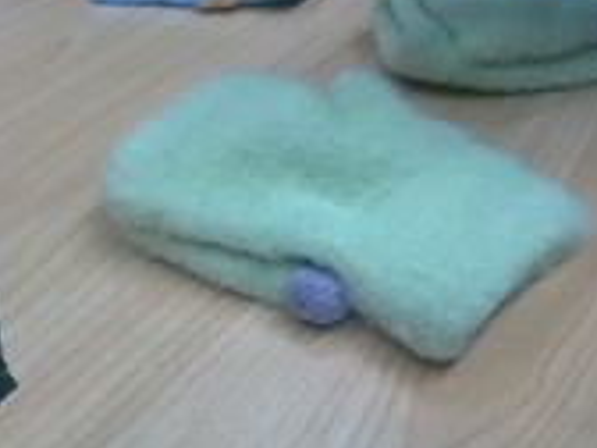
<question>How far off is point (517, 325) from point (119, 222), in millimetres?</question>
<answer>101mm</answer>
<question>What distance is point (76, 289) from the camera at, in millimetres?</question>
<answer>196mm</answer>
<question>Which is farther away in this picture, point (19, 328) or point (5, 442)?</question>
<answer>point (19, 328)</answer>
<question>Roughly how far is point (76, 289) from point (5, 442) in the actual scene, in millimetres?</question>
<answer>46mm</answer>
